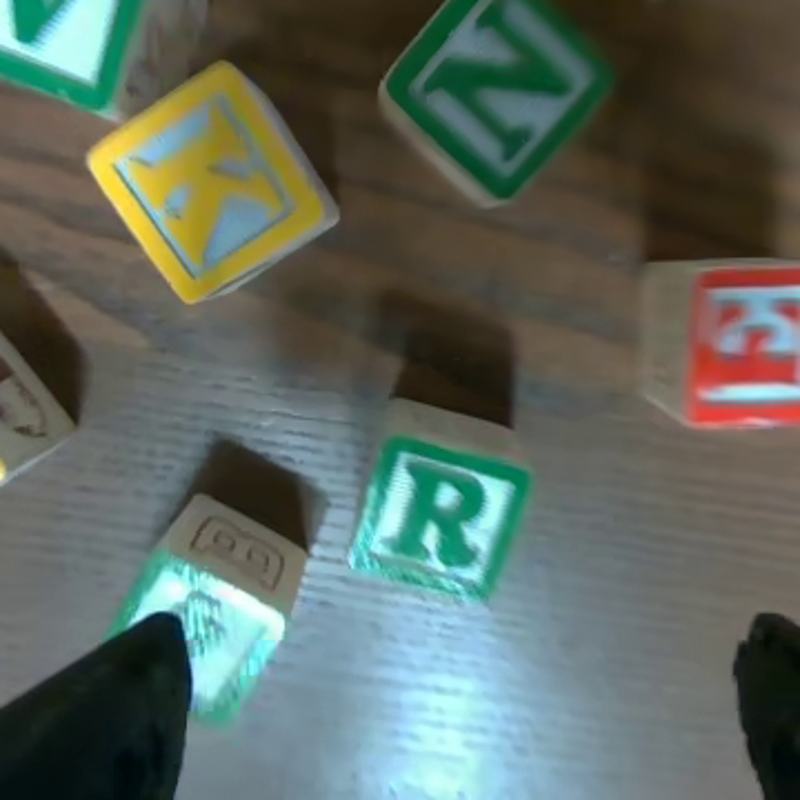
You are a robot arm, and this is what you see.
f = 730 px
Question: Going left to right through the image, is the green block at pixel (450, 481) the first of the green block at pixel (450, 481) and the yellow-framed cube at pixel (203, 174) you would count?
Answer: No

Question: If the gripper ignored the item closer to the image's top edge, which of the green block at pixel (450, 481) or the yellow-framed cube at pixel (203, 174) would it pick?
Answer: The green block

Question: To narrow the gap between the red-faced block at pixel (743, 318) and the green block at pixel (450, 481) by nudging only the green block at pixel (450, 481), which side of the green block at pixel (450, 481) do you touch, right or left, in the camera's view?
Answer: Left

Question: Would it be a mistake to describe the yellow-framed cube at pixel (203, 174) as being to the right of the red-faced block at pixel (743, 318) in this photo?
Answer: Yes

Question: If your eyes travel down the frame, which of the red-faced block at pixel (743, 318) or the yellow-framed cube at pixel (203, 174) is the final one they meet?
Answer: The red-faced block

